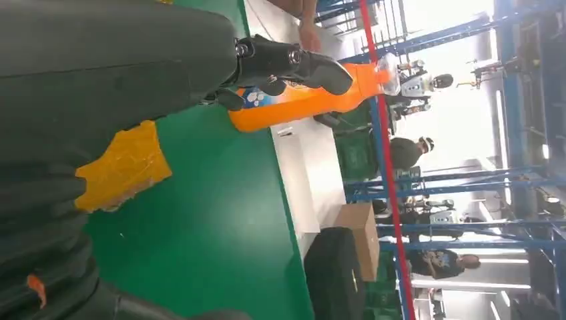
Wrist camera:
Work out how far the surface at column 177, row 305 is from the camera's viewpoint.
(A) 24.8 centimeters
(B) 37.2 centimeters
(B) 37.2 centimeters
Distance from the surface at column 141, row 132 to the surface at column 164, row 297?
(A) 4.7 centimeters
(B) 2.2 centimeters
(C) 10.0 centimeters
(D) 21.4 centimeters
(D) 21.4 centimeters
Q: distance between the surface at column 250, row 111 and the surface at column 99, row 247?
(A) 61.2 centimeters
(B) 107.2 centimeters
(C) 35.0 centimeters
(C) 35.0 centimeters
